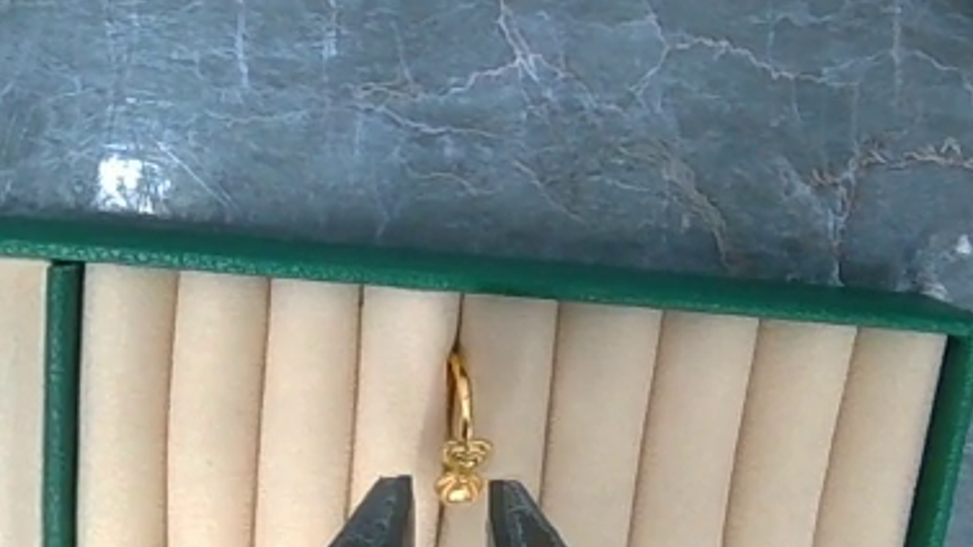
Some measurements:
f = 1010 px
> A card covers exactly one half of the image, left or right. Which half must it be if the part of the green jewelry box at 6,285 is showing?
right
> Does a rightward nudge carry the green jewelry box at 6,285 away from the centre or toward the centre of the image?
toward the centre
